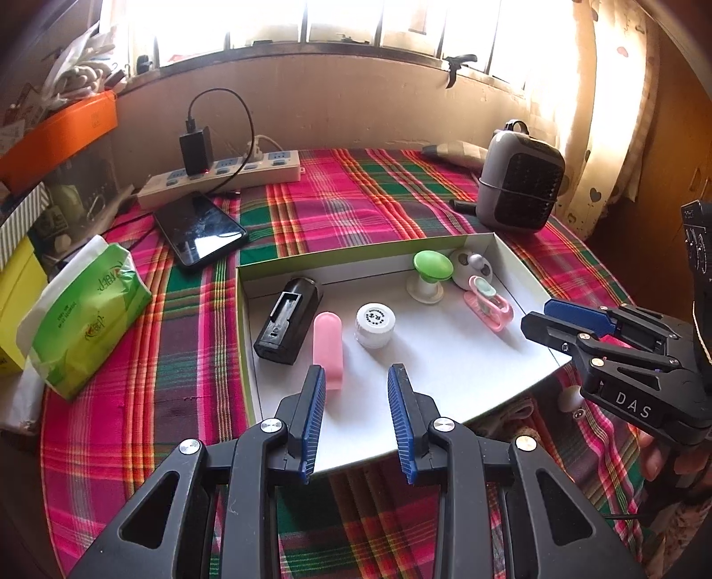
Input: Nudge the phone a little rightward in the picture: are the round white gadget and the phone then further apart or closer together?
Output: closer together
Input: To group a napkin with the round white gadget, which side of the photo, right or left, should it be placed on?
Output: right
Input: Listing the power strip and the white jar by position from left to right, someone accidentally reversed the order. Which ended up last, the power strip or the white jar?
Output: the power strip
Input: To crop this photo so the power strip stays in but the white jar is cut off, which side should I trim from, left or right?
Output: right
